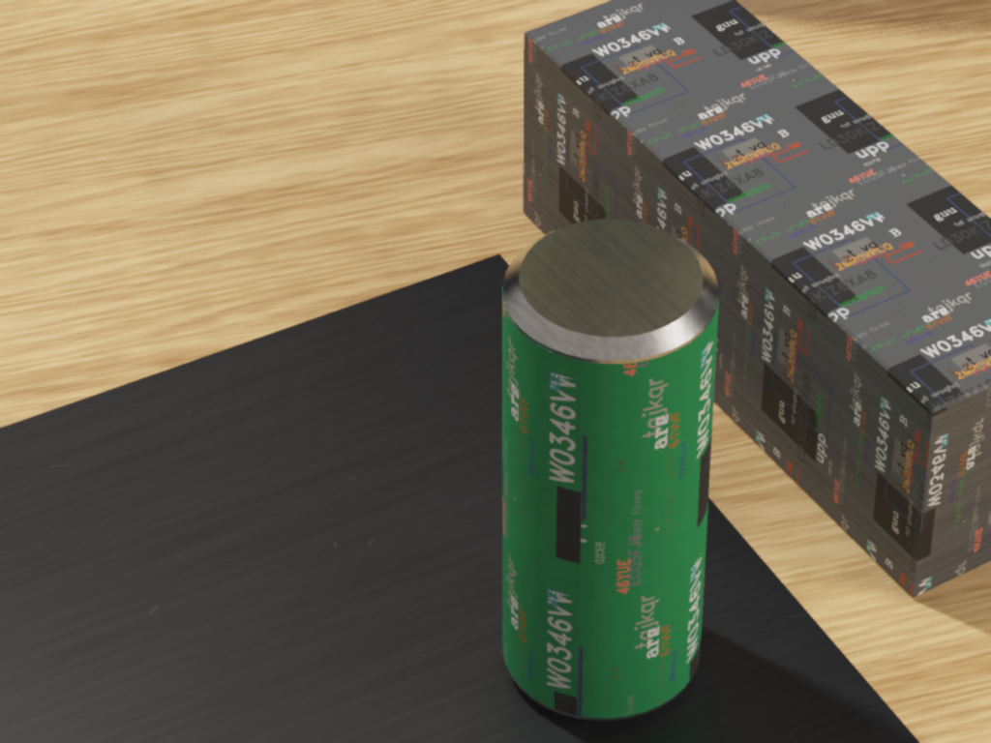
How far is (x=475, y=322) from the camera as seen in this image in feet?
3.416

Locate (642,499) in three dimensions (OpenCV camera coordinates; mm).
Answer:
(36, 32, 863)

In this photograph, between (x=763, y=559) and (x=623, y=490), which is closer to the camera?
(x=623, y=490)

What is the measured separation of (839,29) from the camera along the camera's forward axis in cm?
115.4

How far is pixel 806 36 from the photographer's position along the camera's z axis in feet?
3.776

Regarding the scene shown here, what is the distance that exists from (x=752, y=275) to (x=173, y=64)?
25.9 cm

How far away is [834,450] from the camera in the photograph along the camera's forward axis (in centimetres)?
96.1

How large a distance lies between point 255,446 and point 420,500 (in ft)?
0.173

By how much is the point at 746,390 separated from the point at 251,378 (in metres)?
0.147

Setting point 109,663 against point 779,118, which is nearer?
point 109,663

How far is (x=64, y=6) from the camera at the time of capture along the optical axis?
1.164m

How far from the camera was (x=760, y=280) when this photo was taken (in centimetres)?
96.3

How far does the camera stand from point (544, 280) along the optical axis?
847 millimetres

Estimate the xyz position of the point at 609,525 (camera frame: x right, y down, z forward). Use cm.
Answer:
(2.8, 3.9, 86.7)

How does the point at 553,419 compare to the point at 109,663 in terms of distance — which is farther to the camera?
the point at 109,663

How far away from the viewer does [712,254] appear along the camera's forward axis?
38.67 inches

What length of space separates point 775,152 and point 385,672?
189 mm
